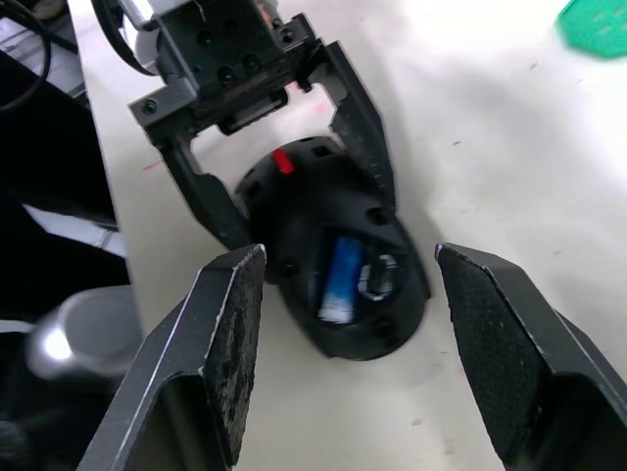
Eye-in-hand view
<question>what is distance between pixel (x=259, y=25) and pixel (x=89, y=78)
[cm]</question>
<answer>21.1 centimeters</answer>
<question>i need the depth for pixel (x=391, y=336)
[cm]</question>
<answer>14.5 centimeters</answer>
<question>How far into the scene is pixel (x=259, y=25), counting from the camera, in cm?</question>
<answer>14.3 centimeters</answer>
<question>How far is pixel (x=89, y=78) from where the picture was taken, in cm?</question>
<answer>28.8 centimeters</answer>
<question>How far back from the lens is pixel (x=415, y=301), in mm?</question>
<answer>146 millimeters</answer>
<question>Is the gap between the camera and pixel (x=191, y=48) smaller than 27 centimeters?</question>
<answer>Yes</answer>
